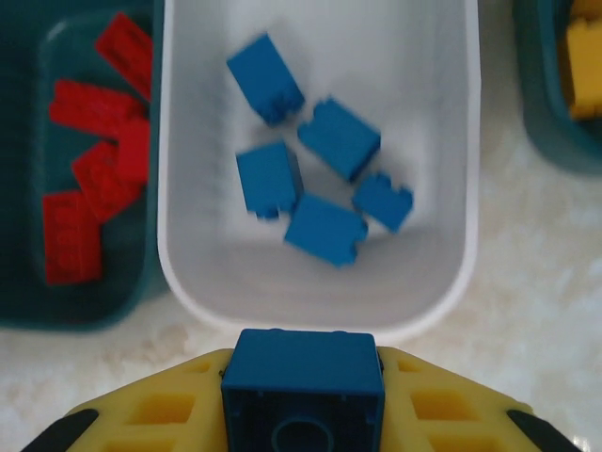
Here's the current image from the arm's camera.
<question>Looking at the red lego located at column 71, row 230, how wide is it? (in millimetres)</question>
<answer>~38 millimetres.</answer>
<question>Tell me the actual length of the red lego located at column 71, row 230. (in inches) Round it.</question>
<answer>~3 inches.</answer>
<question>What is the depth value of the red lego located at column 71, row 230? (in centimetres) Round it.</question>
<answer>~27 centimetres.</answer>
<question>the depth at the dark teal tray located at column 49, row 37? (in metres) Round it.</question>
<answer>~0.30 metres.</answer>
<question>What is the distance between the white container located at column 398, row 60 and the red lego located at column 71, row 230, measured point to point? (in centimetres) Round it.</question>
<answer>~26 centimetres.</answer>
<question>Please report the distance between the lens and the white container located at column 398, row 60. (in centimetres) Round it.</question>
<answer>~24 centimetres.</answer>
